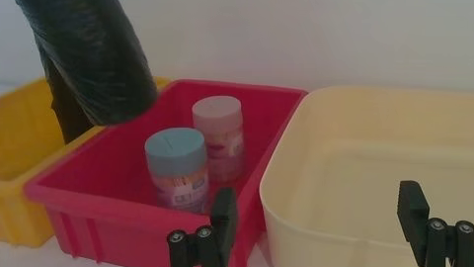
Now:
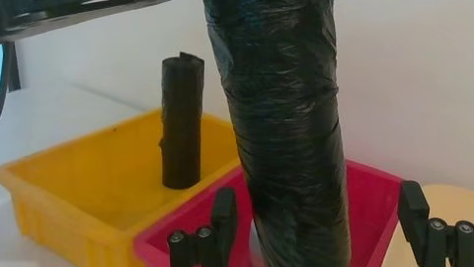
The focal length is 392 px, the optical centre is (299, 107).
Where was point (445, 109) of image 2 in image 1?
[328, 18]
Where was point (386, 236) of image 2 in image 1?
[279, 133]
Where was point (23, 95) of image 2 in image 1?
out of view
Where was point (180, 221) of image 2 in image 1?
[76, 163]
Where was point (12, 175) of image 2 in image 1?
out of view
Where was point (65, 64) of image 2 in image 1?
out of view
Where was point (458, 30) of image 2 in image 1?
out of view
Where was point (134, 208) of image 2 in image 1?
hidden
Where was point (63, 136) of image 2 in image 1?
out of view
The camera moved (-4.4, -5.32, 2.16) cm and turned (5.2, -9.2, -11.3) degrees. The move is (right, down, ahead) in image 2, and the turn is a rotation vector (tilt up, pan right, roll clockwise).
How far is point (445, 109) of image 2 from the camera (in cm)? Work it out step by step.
Match in image 1: (328, 18)
Lens distortion: small
With the camera's turn undone = (328, 18) rotated by (-5.2, 9.2, 11.3) degrees = (405, 66)
Disparity in y = 66 - 109 = -43 px
Pixels from centre = 66 - 107 = -41 px
Depth = (focal length * move down - pixels from centre * move ahead) / disparity = (392 * (-5.32) - (-41) * 2.16) / (-43) = (-2085.44 - (-88.56)) / (-43) = -1996.88 / (-43) = 46.4 cm
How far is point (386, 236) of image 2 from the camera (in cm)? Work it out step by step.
Match in image 1: (279, 133)
Lens distortion: small
With the camera's turn undone = (279, 133) rotated by (-5.2, 9.2, 11.3) degrees = (334, 171)
Disparity in y = 171 - 236 = -65 px
Pixels from centre = 171 - 107 = 64 px
Depth = (focal length * move down - pixels from centre * move ahead) / disparity = (392 * (-5.32) - 64 * 2.16) / (-65) = (-2085.44 - 138.24) / (-65) = -2223.68 / (-65) = 34.2 cm
